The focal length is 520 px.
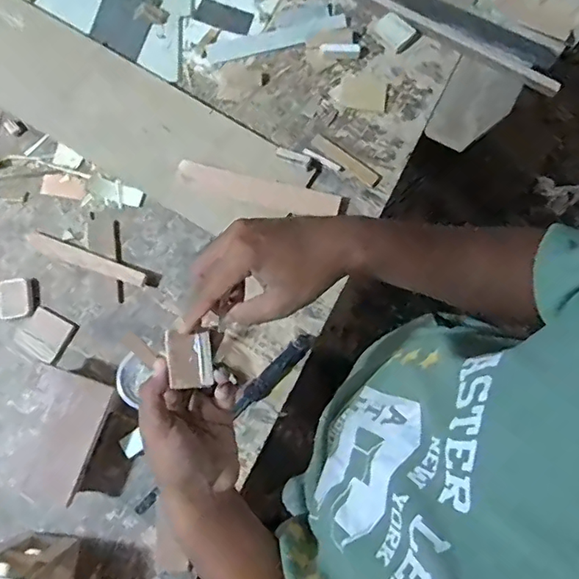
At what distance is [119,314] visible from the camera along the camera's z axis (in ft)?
2.363

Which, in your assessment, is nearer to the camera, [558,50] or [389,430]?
[389,430]

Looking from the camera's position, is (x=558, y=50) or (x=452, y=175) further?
(x=452, y=175)

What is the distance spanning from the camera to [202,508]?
407 millimetres

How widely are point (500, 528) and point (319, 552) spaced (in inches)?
7.87

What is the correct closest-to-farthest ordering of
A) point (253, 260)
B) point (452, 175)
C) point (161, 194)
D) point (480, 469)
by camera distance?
point (480, 469) → point (253, 260) → point (161, 194) → point (452, 175)

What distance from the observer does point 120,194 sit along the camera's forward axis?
748 millimetres

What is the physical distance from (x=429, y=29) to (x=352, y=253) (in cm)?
56.3

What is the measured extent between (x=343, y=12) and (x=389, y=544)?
74.8cm

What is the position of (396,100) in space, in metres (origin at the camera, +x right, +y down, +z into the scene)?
(0.158, -0.280, 0.776)

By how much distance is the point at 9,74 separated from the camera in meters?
0.775

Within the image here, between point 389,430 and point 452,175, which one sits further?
point 452,175

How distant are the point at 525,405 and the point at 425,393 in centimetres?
11.3

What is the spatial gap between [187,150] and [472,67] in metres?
0.452

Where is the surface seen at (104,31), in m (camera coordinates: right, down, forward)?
(-0.279, -0.389, 0.791)

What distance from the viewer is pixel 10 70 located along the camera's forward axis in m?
0.776

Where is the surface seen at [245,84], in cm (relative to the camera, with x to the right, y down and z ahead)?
(-6.6, -30.4, 77.9)

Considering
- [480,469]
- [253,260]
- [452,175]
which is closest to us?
[480,469]

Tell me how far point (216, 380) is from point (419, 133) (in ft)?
1.711

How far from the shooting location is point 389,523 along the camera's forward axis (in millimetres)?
338

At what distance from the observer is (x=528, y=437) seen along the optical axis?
0.273 meters

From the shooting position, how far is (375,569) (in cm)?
33.0

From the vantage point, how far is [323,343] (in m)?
1.517
